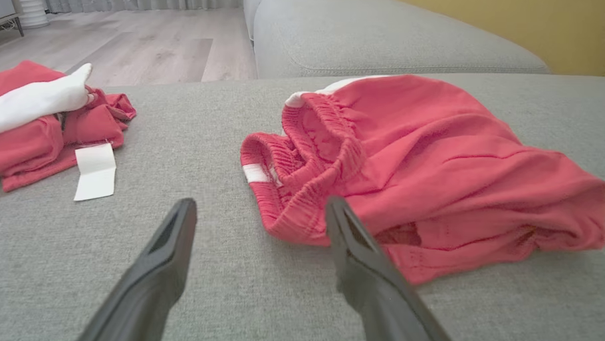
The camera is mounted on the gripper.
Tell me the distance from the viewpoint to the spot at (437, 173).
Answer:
18 cm
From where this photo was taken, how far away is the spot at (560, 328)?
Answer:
16 cm
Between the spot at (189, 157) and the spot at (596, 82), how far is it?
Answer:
54 cm
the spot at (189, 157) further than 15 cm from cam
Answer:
yes
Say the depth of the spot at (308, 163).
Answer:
19 cm
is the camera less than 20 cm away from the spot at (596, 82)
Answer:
no
